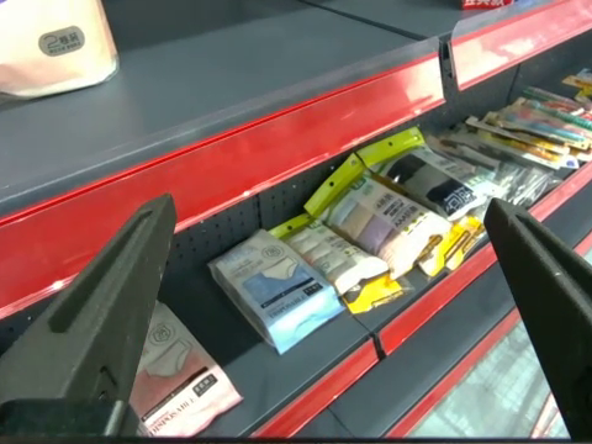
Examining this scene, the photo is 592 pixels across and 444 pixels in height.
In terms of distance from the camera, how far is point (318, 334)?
58.9 centimetres

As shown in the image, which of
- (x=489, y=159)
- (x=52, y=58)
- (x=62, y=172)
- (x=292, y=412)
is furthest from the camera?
(x=489, y=159)

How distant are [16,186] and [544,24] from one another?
45.3 cm

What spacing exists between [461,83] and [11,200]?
0.320 m

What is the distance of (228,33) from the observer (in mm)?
349

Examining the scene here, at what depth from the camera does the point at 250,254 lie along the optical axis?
667 mm

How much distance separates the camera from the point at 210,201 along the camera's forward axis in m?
0.230

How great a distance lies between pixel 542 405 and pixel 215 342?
35.48 inches

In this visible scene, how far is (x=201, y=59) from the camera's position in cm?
30.0

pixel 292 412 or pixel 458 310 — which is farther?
pixel 458 310

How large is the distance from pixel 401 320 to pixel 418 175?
0.847 ft

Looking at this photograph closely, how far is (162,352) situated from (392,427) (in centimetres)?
55.8

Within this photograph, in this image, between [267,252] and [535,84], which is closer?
[267,252]

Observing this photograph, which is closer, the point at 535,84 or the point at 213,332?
the point at 213,332

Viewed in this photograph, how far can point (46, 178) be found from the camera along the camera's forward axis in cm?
19.0

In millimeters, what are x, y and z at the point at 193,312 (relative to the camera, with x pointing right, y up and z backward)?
(-158, -139, -622)

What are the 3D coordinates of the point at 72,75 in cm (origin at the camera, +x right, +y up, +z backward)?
(-14.2, 9.3, -25.9)

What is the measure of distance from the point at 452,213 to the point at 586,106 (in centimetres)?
72.5

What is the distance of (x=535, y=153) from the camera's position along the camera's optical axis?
0.886 meters

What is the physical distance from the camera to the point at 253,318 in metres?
0.583

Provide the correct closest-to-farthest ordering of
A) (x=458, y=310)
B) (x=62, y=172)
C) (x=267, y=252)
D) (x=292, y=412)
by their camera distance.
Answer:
(x=62, y=172), (x=292, y=412), (x=267, y=252), (x=458, y=310)

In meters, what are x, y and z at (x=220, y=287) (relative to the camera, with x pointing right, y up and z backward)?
(-0.123, -0.107, -0.657)

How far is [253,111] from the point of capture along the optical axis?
0.235 meters
